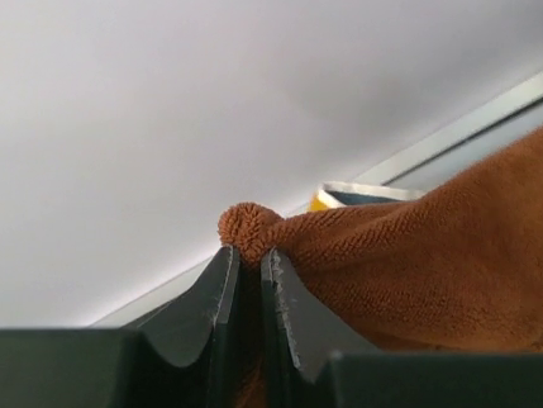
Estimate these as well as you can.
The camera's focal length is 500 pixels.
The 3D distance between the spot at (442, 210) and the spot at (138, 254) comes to 36 centimetres.
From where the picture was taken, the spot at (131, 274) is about 49 centimetres away.
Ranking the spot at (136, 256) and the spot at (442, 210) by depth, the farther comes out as the spot at (136, 256).
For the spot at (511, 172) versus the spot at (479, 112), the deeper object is the spot at (479, 112).
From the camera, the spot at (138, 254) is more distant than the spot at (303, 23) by 18 centimetres.
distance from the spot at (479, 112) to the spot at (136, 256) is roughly 32 centimetres
